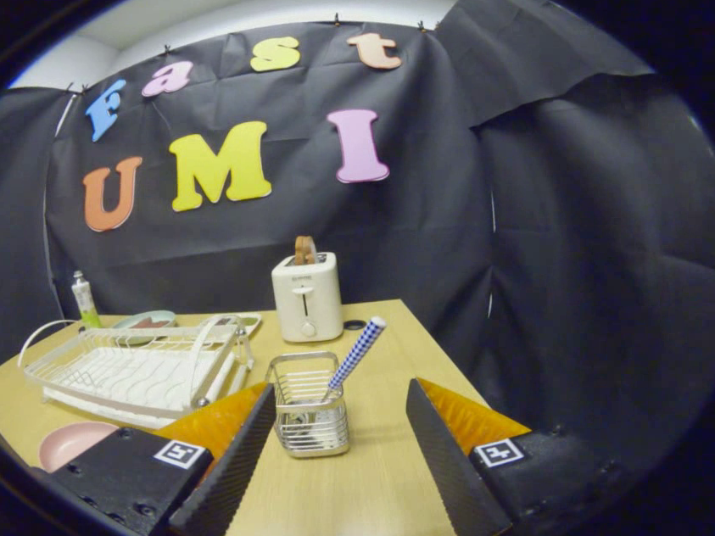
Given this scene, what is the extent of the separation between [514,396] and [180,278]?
1218 mm

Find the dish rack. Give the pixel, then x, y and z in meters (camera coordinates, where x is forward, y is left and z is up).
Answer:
(141, 374), at (0.329, 0.379, -0.212)

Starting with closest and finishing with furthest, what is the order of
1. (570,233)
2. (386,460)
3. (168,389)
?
1. (386,460)
2. (168,389)
3. (570,233)

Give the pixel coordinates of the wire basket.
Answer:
[308, 405]

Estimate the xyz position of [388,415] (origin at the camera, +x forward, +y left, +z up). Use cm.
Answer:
(28.1, -3.9, -20.1)

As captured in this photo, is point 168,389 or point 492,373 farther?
point 492,373

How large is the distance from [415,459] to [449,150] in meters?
0.945

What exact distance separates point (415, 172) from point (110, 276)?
1193 millimetres

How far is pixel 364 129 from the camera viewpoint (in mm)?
791

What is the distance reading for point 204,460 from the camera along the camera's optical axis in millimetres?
55

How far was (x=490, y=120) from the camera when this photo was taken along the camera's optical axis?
68.2cm

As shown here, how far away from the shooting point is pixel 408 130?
0.806 m

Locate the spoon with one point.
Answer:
(354, 354)

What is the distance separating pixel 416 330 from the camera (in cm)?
52.7

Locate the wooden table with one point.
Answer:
[319,510]

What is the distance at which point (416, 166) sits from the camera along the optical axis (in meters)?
0.828

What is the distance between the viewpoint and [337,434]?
222 mm

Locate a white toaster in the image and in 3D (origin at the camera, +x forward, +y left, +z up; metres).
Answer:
[307, 296], at (0.484, 0.090, -0.058)

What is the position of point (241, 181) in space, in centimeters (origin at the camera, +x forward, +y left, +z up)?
(77.0, 36.3, 32.0)

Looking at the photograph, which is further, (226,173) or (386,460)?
(226,173)

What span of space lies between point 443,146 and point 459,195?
0.672 feet

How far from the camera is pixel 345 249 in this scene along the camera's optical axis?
2.779ft

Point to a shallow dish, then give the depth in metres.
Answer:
(145, 321), 0.613 metres
